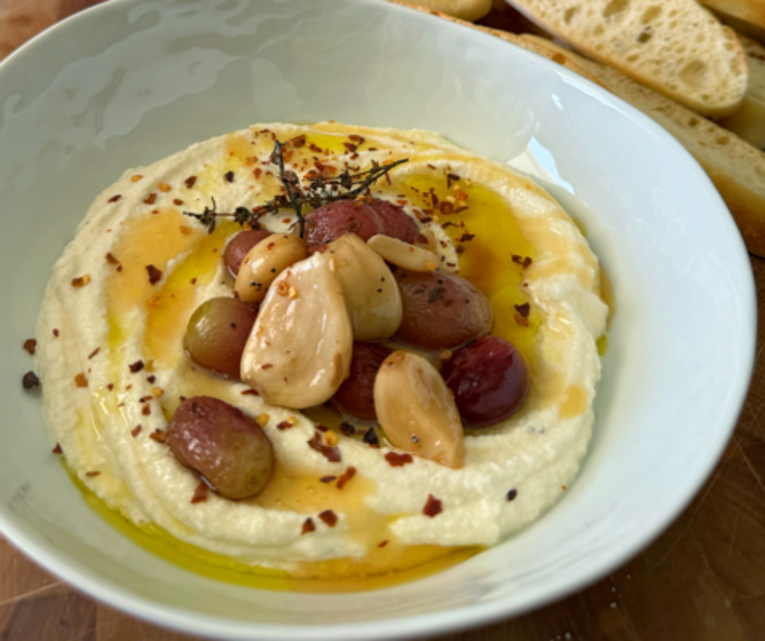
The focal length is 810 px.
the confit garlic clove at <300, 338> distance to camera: 16.8 centimeters
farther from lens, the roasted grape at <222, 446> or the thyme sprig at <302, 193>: the thyme sprig
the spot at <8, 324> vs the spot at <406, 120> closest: the spot at <8, 324>
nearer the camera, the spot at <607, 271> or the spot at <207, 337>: the spot at <207, 337>
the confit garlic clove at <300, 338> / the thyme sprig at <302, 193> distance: 5.2 centimeters
